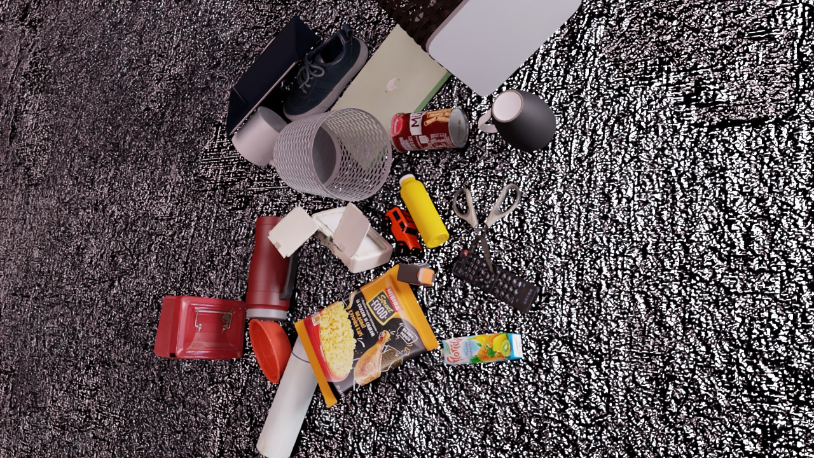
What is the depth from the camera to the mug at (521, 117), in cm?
91.5
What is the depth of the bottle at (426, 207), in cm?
101.3
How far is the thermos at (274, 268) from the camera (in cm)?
115.5
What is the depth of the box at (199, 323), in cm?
119.0
